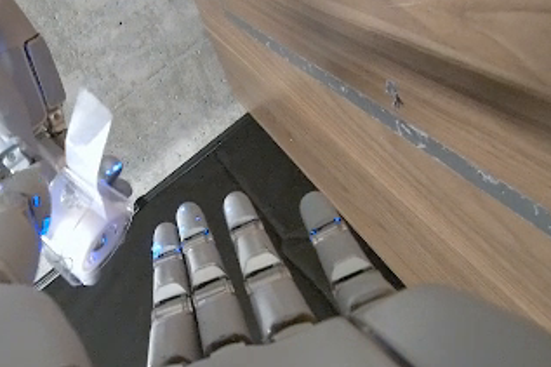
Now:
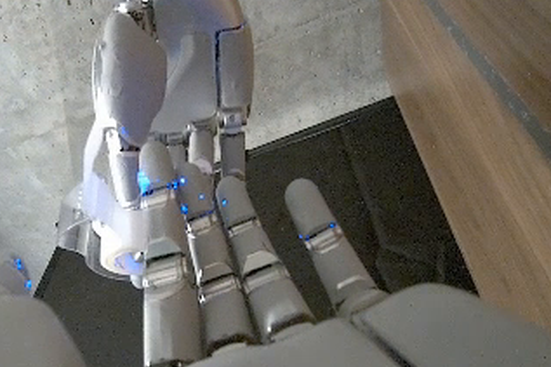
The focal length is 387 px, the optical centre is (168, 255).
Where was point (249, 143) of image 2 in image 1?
[142, 189]
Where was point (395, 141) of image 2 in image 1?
[262, 147]
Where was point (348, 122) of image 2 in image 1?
[220, 144]
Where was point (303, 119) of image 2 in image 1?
[182, 153]
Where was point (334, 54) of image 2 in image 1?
[189, 92]
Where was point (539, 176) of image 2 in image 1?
[370, 131]
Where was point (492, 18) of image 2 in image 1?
[293, 25]
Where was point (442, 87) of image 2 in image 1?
[279, 91]
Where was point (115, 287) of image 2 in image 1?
out of view
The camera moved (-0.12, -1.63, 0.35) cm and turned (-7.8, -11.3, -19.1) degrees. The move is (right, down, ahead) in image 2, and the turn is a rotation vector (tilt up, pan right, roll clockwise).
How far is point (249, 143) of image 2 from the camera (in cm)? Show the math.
Match in image 1: (142, 189)
Lens distortion: small, but non-square pixels can throw off triangulation
Depth ≈ 98.4 cm
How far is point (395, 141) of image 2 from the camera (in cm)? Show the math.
Match in image 1: (262, 147)
Lens distortion: small, but non-square pixels can throw off triangulation
Depth ≈ 75.0 cm
